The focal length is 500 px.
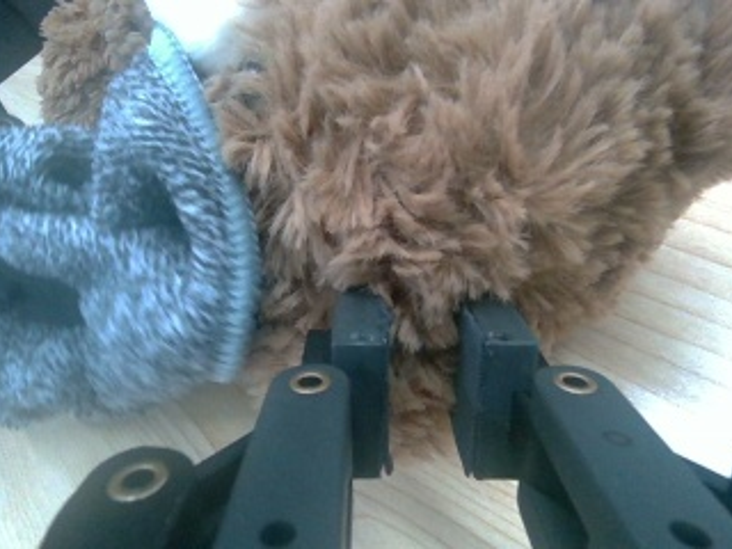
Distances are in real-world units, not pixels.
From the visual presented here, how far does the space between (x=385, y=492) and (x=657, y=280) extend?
0.330ft

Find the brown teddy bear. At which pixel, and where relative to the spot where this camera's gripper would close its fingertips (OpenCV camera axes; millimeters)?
(481, 147), offset (9, -27, -32)

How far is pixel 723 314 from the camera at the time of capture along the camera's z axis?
0.14 m

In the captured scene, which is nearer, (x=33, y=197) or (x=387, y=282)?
(x=387, y=282)

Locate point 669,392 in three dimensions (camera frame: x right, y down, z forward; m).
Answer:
(0.080, 0.031, 0.129)

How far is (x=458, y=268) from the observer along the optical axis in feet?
0.28

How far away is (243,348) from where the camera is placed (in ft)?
0.32

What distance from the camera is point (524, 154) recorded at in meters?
0.08

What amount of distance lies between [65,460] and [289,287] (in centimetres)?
14.6

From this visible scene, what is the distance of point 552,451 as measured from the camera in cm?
6.3

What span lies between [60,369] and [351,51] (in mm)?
106

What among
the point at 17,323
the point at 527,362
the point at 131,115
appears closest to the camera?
the point at 527,362

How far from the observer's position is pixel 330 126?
0.08 m

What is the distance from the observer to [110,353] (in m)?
0.11

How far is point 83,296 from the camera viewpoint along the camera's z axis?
0.378ft

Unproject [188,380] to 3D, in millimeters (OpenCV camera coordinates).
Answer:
(-42, 25, 118)

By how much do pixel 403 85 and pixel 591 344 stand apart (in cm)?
9.9

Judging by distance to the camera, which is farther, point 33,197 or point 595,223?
point 33,197
